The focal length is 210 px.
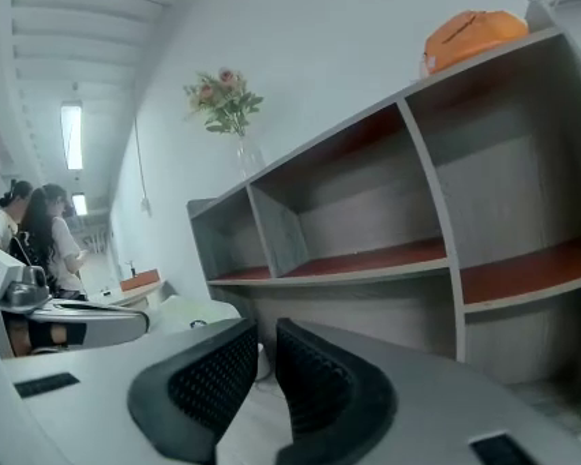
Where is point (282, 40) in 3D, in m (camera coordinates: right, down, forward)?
(-0.009, -0.521, 0.428)

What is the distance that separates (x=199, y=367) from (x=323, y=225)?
434 mm

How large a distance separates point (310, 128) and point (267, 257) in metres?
0.309

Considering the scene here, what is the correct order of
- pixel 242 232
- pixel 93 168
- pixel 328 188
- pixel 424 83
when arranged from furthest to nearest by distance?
pixel 93 168
pixel 242 232
pixel 328 188
pixel 424 83

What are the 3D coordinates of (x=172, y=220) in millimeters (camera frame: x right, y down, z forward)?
(-657, -63, 1039)

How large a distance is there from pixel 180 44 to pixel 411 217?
1.306 metres

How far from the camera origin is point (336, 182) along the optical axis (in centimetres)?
43.9

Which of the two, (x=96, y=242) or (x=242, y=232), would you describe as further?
(x=96, y=242)

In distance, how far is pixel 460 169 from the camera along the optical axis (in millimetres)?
290

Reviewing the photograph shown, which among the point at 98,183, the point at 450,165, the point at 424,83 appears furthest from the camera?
the point at 98,183

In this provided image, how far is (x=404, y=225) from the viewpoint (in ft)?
1.214

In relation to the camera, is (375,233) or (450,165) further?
(375,233)

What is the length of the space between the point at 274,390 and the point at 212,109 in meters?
0.770

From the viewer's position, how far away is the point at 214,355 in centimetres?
7.1

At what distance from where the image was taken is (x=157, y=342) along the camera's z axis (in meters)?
0.069

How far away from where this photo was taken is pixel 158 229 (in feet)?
3.998

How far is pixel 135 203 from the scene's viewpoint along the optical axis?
5.125 feet

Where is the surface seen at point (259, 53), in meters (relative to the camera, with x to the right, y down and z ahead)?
(-0.081, -0.531, 0.483)

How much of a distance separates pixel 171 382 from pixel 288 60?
0.627 metres

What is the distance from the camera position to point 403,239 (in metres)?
0.376

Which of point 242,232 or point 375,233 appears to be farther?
point 242,232

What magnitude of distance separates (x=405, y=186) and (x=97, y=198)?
4.146m

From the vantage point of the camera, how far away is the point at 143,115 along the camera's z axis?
3.875ft
